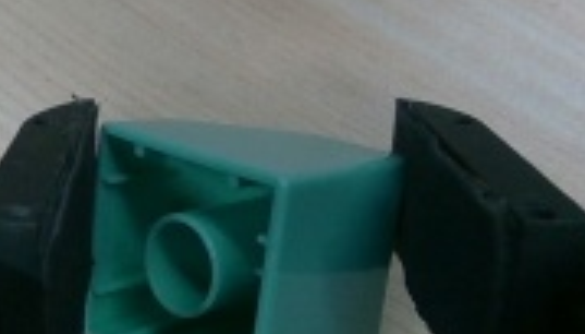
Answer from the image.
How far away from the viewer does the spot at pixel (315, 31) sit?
135 millimetres

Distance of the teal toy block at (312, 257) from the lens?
86 millimetres

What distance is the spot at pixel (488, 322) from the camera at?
78 millimetres

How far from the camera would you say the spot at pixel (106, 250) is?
93 millimetres

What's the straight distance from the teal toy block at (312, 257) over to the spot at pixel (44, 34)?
75 millimetres

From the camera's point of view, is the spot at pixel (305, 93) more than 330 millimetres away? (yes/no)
no

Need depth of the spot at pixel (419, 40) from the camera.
137 millimetres

